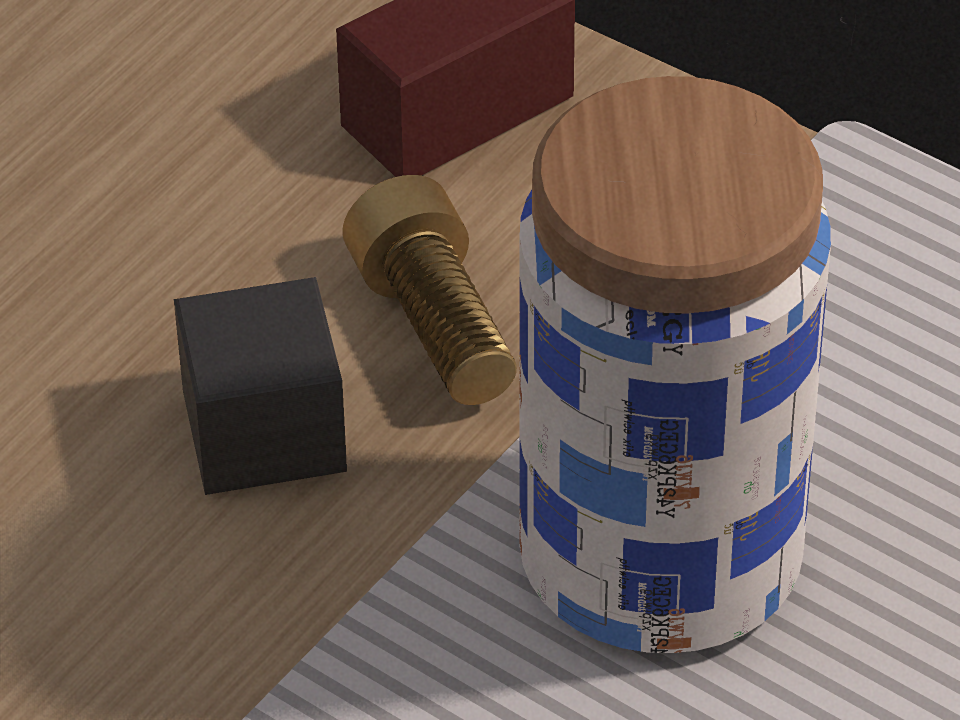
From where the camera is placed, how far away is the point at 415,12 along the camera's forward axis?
39.86 inches

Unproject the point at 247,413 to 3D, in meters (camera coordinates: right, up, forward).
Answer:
(-0.059, -0.014, 0.923)

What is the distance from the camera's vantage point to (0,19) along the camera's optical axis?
1.07 metres

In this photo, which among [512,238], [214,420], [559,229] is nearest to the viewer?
[559,229]

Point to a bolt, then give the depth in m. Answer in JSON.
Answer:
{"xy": [430, 281], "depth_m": 0.964}

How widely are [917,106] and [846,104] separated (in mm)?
46

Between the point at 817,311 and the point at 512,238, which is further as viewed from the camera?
the point at 512,238

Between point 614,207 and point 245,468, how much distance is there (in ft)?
0.54

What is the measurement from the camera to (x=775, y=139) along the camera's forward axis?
0.83 meters

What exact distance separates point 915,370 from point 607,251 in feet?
0.61

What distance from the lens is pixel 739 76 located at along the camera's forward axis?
7.758 feet

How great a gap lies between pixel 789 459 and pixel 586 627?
73 millimetres

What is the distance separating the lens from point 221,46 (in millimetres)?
1063

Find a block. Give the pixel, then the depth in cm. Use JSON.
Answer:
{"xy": [450, 75], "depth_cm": 100.4}

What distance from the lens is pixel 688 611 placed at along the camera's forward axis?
886mm

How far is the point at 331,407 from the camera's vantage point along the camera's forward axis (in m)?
0.93

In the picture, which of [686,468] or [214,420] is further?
[214,420]

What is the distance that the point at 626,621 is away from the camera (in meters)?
0.89

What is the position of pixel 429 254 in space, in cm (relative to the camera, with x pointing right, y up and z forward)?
(-1.4, 2.8, 97.1)
